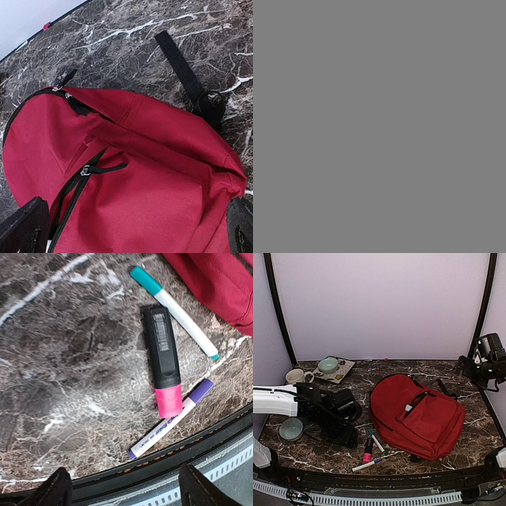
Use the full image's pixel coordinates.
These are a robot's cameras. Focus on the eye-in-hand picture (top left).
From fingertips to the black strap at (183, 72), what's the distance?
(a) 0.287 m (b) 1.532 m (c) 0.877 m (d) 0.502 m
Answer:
a
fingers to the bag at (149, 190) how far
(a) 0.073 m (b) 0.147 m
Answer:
b
